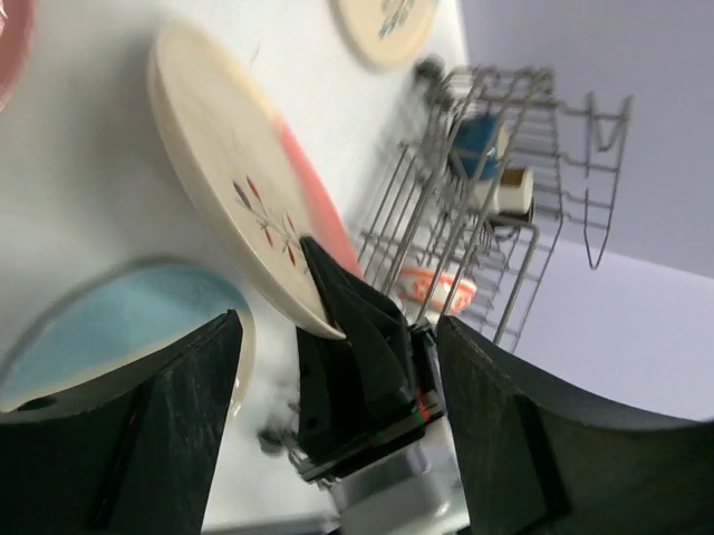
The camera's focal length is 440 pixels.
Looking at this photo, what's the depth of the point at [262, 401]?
Estimated at 18.6 in.
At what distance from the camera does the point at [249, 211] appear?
Roughly 7.9 in from the viewpoint.
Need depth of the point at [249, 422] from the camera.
Looks like 18.2 in.
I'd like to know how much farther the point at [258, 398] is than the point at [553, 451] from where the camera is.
15.8 in, approximately.
